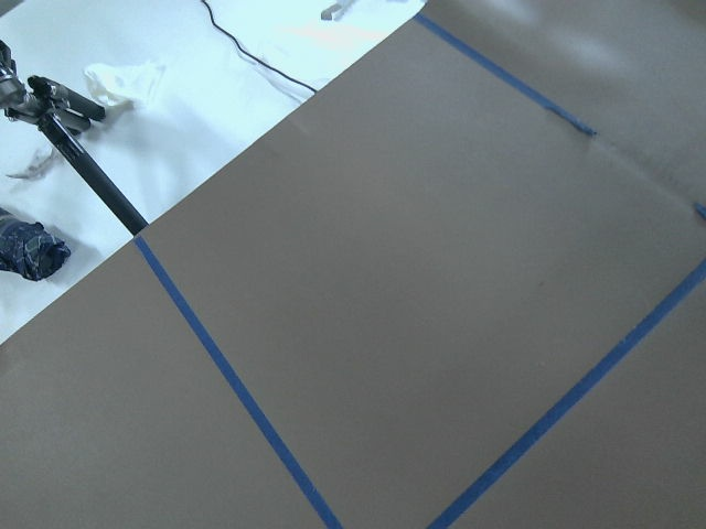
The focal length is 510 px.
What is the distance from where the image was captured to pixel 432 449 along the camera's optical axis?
403 millimetres

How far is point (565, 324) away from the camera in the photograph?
0.421 meters

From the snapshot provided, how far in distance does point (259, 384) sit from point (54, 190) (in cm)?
54.2

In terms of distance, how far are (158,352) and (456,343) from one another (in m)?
0.275

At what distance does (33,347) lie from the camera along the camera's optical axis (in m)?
0.510

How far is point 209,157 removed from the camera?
0.743m

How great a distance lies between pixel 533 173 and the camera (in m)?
0.481

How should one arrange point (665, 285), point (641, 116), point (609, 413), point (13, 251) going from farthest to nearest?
point (13, 251)
point (641, 116)
point (665, 285)
point (609, 413)

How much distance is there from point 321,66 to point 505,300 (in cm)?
47.7

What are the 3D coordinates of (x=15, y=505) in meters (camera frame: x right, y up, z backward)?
(-0.298, -0.210, -0.450)

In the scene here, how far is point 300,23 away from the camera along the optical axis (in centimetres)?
78.9

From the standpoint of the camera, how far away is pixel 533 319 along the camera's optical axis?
428 millimetres

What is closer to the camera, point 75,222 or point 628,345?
point 628,345

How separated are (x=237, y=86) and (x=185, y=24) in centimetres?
18.7

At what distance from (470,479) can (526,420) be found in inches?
2.48

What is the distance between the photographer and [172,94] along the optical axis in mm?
806

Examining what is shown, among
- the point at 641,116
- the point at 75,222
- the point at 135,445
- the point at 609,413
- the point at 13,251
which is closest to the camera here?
the point at 609,413

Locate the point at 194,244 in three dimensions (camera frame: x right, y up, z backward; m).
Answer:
(-0.161, 0.024, -0.521)

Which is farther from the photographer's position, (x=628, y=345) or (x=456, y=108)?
(x=456, y=108)

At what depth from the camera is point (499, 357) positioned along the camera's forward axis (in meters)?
0.421

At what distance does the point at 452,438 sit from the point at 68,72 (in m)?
0.874

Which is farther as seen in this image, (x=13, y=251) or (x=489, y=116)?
(x=13, y=251)

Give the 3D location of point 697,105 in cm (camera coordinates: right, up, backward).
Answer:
(32.1, 15.2, -47.7)
